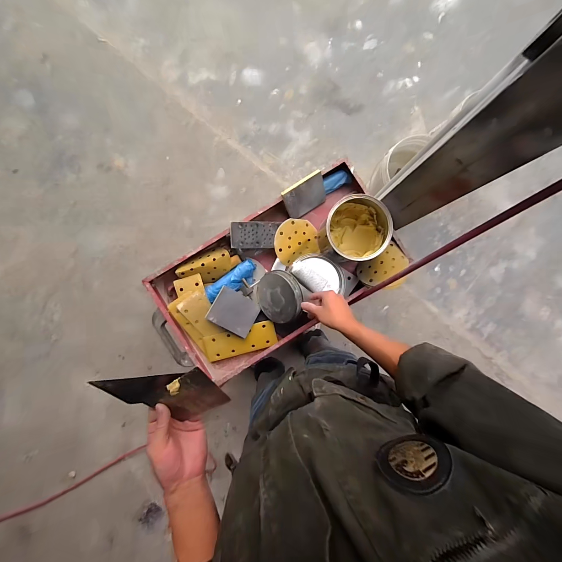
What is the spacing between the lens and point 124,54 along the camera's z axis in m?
1.39

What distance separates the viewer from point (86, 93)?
138.2cm

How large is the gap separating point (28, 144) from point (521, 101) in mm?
1984

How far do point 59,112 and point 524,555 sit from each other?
6.889ft

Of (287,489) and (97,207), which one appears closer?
(287,489)

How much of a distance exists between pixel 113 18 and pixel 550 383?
3019mm

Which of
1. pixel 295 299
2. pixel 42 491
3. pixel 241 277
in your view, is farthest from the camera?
pixel 42 491

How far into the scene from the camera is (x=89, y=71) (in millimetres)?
1374

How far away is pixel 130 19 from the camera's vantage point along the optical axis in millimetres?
1381

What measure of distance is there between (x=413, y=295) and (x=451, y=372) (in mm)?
1125

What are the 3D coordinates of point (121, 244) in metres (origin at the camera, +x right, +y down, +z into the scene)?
(-0.866, -0.200, 1.394)

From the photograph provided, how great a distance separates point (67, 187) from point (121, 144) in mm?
366

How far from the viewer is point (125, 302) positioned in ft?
4.59

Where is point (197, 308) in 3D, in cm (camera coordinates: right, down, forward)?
(-22.4, 7.3, 68.8)

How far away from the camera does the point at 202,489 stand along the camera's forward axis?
1.162ft

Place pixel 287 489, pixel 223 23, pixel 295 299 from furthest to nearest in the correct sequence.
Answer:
1. pixel 223 23
2. pixel 295 299
3. pixel 287 489

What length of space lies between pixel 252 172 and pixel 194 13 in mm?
918

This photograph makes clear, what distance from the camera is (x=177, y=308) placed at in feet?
2.19

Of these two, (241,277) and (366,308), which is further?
(366,308)

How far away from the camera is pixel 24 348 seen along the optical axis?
126.6cm

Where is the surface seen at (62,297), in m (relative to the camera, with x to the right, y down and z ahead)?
(-1.151, 0.086, 1.352)

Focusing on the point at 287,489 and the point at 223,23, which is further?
the point at 223,23

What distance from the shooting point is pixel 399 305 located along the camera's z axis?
138.6 centimetres
